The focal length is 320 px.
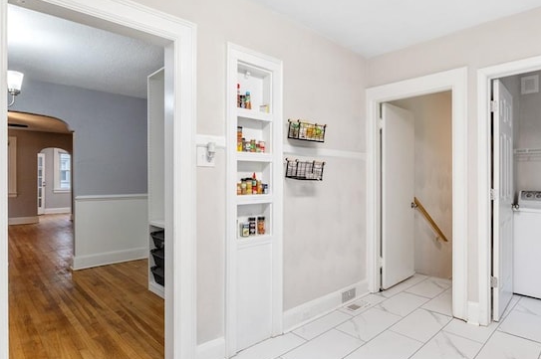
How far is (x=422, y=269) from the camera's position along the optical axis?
4.11 meters

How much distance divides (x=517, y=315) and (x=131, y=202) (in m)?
4.92

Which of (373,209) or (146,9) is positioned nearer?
(146,9)

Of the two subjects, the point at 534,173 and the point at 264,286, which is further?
the point at 534,173

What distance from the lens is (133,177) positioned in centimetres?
504

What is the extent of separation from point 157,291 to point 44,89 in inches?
122

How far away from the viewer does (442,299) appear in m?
3.14

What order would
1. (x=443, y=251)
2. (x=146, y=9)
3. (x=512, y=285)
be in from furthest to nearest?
(x=443, y=251) → (x=512, y=285) → (x=146, y=9)

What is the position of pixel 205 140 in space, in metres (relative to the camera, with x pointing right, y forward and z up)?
(-0.42, 2.04, 0.25)

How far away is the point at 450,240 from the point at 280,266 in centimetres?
284

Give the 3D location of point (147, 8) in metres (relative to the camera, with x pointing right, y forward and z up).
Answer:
(-0.69, 1.79, 0.97)

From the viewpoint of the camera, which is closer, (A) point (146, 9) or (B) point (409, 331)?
(A) point (146, 9)

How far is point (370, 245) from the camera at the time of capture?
337 centimetres

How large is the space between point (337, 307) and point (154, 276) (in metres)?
2.00

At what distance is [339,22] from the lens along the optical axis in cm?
264

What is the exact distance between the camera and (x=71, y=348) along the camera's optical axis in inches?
91.1

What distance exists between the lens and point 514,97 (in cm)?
363

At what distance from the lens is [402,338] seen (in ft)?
7.91

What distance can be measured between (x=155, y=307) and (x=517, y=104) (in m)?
4.54

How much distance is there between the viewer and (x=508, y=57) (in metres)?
2.52

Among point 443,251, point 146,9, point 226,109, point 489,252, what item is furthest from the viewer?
point 443,251

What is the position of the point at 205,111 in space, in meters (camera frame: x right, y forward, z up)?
(-0.42, 2.06, 0.44)

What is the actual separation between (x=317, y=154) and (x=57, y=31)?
2.52m
